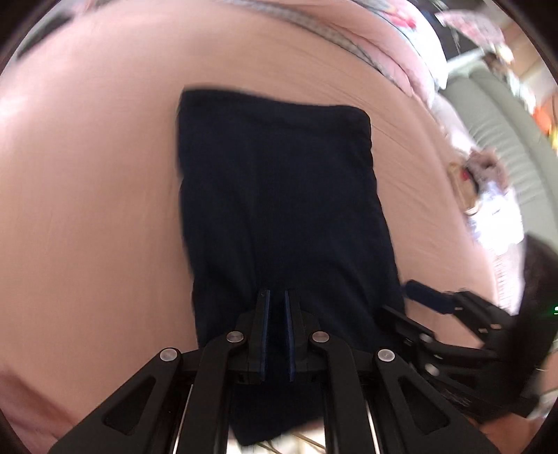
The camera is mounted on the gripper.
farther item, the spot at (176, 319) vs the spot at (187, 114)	The spot at (187, 114)
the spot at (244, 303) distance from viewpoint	14.8cm
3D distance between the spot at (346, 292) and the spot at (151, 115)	28.4cm
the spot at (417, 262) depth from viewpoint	26.5cm
